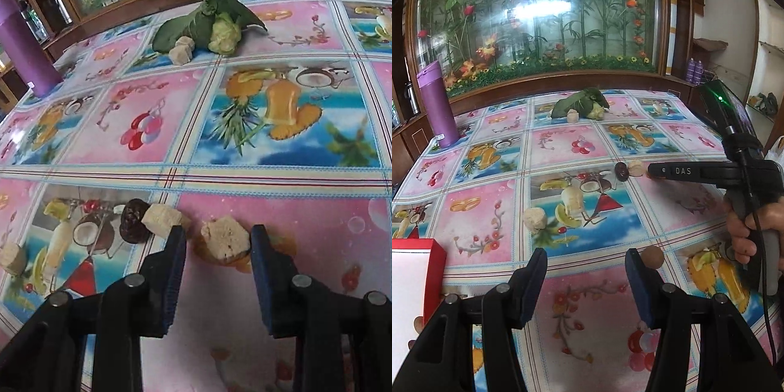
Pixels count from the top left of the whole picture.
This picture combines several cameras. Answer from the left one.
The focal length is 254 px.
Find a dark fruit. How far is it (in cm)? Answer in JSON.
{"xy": [133, 220], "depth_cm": 13.5}
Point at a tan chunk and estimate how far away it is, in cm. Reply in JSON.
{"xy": [224, 239], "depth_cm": 12.5}
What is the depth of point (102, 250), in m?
0.15
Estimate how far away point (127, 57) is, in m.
0.34
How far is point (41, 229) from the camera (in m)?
0.17
